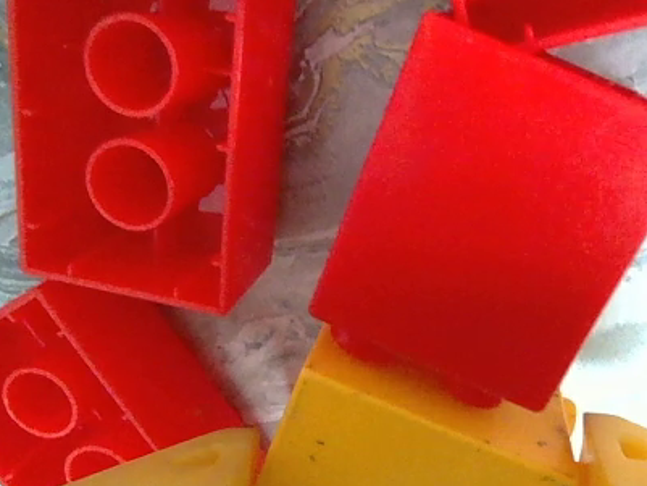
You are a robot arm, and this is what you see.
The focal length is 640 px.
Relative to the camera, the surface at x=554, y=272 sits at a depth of 6.9 cm.
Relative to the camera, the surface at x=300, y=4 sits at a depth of 9.7 cm.
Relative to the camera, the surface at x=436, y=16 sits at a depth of 6.3 cm.
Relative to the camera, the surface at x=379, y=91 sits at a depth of 9.8 cm.
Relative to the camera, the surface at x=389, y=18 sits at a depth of 9.4 cm.
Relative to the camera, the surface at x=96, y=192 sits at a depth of 9.0 cm.
